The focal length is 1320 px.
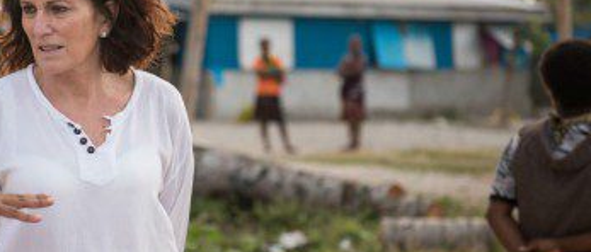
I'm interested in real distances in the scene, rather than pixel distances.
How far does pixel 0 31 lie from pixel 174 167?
66 centimetres

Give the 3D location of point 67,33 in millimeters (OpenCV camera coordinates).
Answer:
(-551, -224, 3156)

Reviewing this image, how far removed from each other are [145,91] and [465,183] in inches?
421

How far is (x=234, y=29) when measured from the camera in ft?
84.3

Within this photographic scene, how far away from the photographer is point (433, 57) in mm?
28511

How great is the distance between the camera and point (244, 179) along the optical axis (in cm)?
1137

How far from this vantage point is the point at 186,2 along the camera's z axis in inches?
1006

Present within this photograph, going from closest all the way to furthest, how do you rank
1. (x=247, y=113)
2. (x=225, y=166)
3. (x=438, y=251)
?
(x=438, y=251) → (x=225, y=166) → (x=247, y=113)

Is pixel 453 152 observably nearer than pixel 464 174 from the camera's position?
No

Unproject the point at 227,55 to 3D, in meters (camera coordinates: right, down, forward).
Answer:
(-1.33, -1.38, 25.62)

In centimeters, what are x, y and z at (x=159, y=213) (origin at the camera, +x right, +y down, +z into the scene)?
(-32, 21, 312)

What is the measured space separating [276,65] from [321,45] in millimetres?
9336

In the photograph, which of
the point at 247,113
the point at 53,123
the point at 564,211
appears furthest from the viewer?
the point at 247,113

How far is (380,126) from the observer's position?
24498 mm

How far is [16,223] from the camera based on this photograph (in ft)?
9.92

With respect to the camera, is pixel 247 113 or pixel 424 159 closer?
pixel 424 159

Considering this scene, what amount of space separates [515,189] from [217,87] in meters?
21.0

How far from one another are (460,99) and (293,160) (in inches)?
546

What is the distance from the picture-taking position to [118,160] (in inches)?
120

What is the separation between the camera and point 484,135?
22.5 meters

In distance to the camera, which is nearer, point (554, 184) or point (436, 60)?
point (554, 184)

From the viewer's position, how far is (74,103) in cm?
317

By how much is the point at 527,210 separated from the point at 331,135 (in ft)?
57.4
